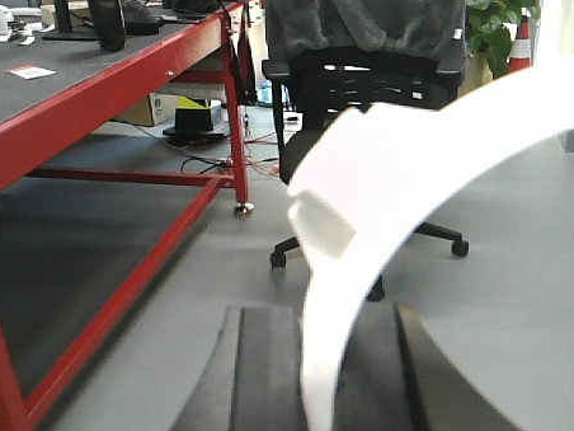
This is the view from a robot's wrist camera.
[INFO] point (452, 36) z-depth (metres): 2.0
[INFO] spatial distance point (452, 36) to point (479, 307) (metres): 0.8
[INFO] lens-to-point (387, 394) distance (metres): 0.1
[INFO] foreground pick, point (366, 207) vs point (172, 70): point (366, 207)
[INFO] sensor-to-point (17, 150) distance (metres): 1.2
